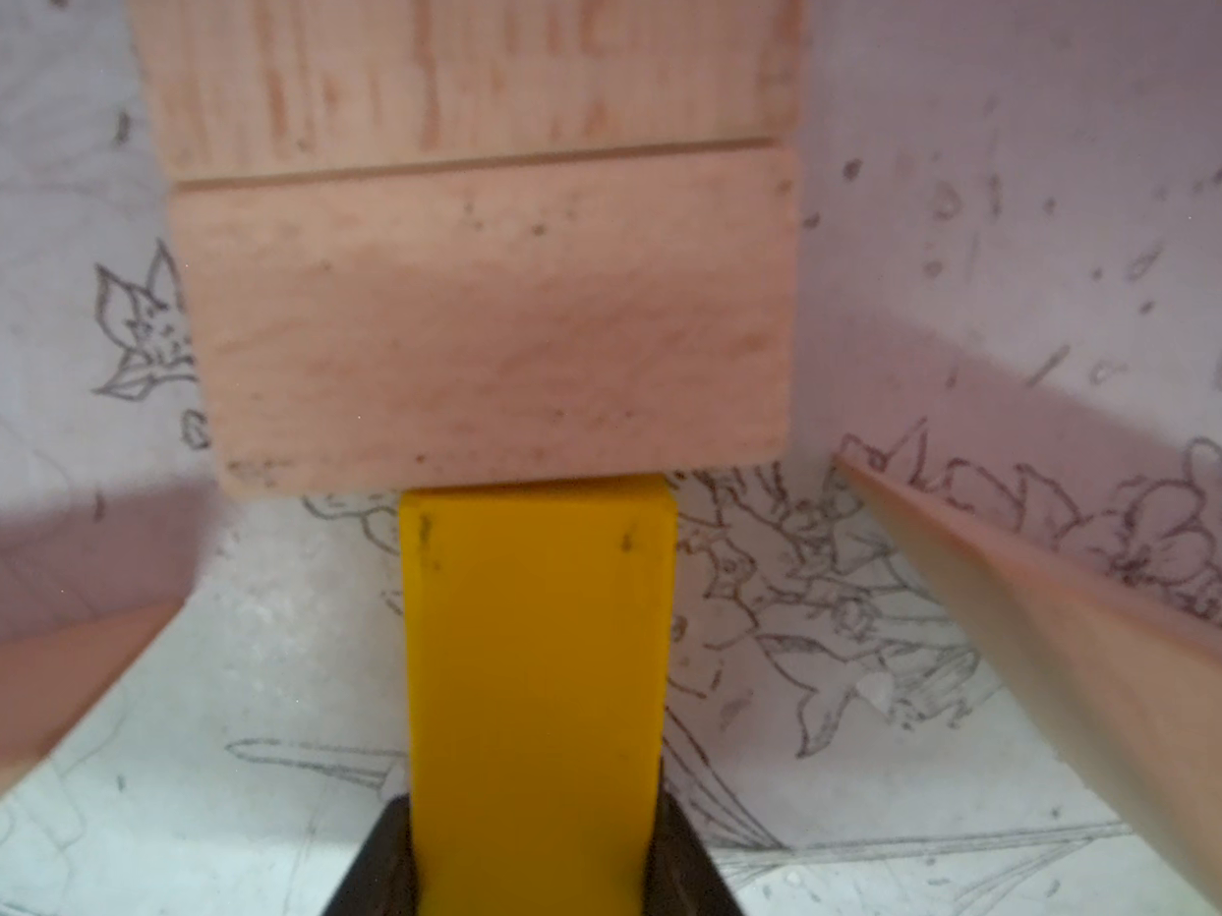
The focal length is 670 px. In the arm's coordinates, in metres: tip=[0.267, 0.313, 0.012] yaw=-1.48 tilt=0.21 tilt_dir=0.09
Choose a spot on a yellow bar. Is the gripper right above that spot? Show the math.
Yellow bar: pixel (537, 570)
Spot straight below the gripper: (536, 836)
Gap right in the picture ≈ 0.000 m
Gap up in the picture ≈ 0.044 m
Picture right, in the arm's axes = (cos(yaw), sin(yaw)) = (cos(-1.48), sin(-1.48)) = (0.091, -0.996)
Picture up, in the arm's axes = (-sin(yaw), cos(yaw)) = (0.996, 0.091)
Move = gap right × picture right + gap up × picture up = 0.000 × (0.091, -0.996) + 0.044 × (0.996, 0.091) = (0.044, 0.004) m
New position = tip + move = (0.267, 0.313) + (0.044, 0.004) = (0.311, 0.317) m
Distance to move = √(0.044² + 0.004²) = 0.044 m
Lined up (within 0.02 m)? 0.044 ≥ 0.02, so no
